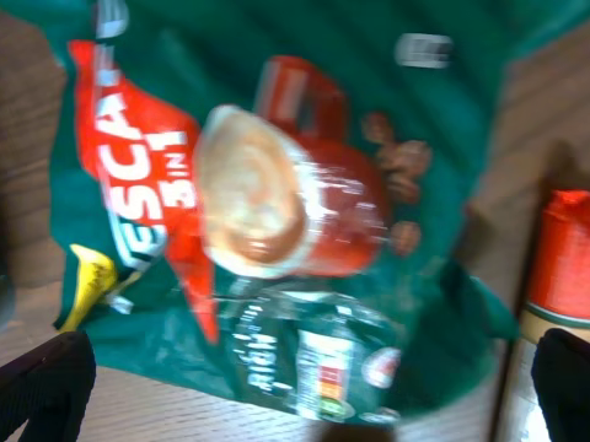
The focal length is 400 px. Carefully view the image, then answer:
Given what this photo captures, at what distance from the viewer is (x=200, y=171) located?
0.456 feet

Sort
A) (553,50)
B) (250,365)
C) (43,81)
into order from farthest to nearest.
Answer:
1. (43,81)
2. (553,50)
3. (250,365)

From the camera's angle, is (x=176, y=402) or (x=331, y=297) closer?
(x=331, y=297)

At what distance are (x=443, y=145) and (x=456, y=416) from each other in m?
0.197

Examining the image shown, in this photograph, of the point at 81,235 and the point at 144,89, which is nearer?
the point at 144,89

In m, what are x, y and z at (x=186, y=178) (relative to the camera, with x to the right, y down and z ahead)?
(-0.040, -0.016, 0.151)

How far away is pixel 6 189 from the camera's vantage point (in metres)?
0.229

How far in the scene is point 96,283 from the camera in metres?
0.210

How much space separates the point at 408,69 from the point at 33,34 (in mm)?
190

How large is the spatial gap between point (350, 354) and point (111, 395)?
20.3 centimetres

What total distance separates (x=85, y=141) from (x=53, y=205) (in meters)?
0.040

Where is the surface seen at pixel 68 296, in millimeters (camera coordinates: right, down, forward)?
(-121, 41, 220)

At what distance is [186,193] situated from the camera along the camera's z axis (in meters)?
0.153

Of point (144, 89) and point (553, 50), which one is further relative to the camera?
point (553, 50)

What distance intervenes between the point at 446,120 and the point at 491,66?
0.83 inches

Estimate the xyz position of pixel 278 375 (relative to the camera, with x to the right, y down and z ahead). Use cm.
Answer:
(-0.6, 5.7, 14.8)

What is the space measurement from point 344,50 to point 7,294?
0.240 m

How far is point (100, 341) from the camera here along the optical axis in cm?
17.8

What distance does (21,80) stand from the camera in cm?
21.0

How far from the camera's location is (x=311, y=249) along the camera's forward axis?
129mm

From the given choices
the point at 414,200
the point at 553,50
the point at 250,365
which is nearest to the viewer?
the point at 414,200

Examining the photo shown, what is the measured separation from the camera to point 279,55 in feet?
0.374

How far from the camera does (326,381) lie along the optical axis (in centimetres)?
13.9
